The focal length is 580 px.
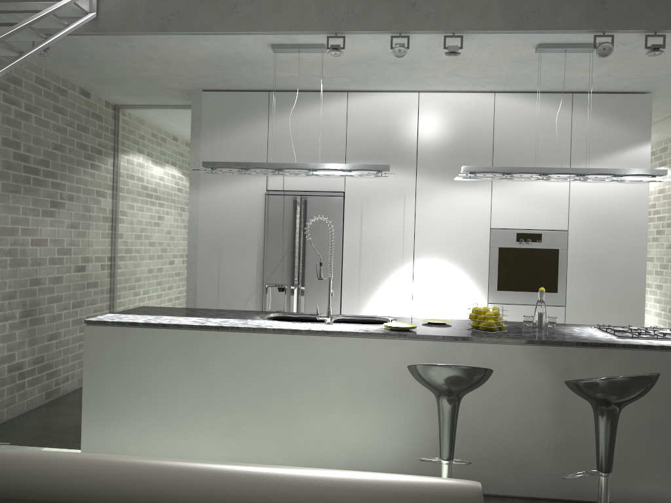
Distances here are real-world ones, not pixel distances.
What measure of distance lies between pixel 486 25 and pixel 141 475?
136 inches

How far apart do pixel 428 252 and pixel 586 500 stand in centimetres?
255

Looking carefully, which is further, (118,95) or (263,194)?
(118,95)

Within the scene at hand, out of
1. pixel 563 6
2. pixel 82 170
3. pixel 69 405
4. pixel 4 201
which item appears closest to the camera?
pixel 563 6

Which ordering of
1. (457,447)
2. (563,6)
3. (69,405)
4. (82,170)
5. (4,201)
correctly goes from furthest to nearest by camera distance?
(82,170), (69,405), (4,201), (563,6), (457,447)

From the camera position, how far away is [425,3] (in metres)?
3.97

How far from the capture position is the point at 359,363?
363 centimetres

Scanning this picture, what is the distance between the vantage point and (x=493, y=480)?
3.56 metres

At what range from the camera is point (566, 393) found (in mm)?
3514

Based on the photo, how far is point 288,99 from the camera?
18.3ft

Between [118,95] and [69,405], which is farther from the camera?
[118,95]

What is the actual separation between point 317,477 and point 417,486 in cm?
34

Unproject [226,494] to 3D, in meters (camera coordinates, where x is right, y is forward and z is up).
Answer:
(-0.38, 2.00, -0.84)

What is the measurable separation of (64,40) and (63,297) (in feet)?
7.82

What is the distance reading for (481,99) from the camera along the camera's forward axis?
5410mm

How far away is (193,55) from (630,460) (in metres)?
4.21

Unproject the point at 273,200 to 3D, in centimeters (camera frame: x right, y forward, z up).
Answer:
(-59, 556, 49)

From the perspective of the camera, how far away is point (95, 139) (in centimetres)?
602

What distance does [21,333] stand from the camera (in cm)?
491

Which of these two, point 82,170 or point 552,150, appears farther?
point 82,170

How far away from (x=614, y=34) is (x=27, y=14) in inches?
152

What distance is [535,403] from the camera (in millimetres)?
3531

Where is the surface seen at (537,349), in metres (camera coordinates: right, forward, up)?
(1.23, 3.53, -0.59)
